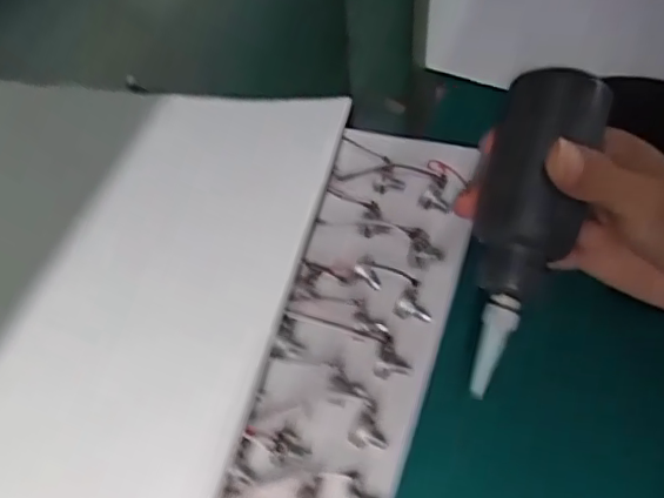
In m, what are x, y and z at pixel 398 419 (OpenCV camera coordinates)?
(0.036, 0.093, 0.371)

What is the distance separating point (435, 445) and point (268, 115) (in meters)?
0.255

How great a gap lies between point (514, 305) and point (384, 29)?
0.840 feet

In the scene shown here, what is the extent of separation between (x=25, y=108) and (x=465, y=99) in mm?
346

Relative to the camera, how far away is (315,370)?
0.382 m

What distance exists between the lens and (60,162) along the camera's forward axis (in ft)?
1.853

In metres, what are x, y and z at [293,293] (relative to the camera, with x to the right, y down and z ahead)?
(-0.023, 0.027, 0.410)

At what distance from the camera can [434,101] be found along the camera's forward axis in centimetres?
50.8

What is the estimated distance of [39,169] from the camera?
0.569 meters

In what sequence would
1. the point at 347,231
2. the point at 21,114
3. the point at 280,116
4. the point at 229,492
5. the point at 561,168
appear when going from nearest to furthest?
the point at 561,168 → the point at 229,492 → the point at 347,231 → the point at 280,116 → the point at 21,114

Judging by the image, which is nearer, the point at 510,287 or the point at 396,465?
the point at 510,287

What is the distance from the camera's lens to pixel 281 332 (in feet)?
1.301

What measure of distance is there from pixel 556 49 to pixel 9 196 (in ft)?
2.242

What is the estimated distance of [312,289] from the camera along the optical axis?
1.351ft

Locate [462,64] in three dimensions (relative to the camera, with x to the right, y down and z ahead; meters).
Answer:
(0.178, -0.252, 0.928)

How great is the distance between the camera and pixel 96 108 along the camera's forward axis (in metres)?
0.532

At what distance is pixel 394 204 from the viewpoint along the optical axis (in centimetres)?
44.3

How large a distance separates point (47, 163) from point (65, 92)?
0.071 metres

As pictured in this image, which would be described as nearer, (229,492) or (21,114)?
(229,492)

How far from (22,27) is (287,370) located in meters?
0.533

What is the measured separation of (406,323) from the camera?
401 mm

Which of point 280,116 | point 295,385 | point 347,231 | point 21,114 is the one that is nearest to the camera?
point 295,385
